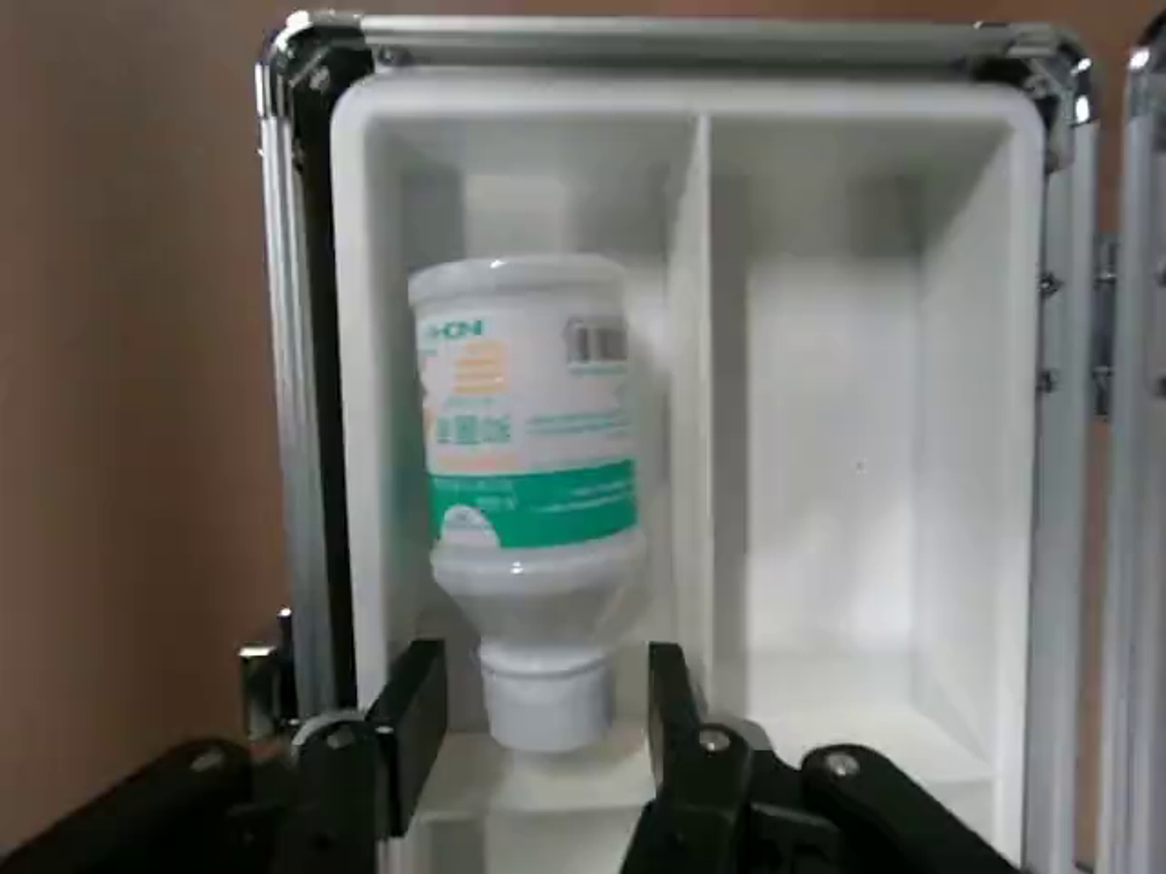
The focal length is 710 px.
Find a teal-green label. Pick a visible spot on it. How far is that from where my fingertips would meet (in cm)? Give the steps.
Where the fingertips would meet: pixel (548, 676), depth ≈ 15.6 cm
Teal-green label: pixel (520, 510), depth ≈ 13.0 cm
Forward = object depth − fingertip depth = 13.0 − 15.6 = -2.6 cm
Right of the fingertips ≈ -0.4 cm
Down from the fingertips ≈ -3.9 cm
Straight-line distance = √(forward² + right² + down²) = √((-2.6)² + (-0.4)² + (-3.9)²) = 4.7 cm
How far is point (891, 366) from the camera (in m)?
0.179
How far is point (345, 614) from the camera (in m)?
0.140
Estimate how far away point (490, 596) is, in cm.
13.4
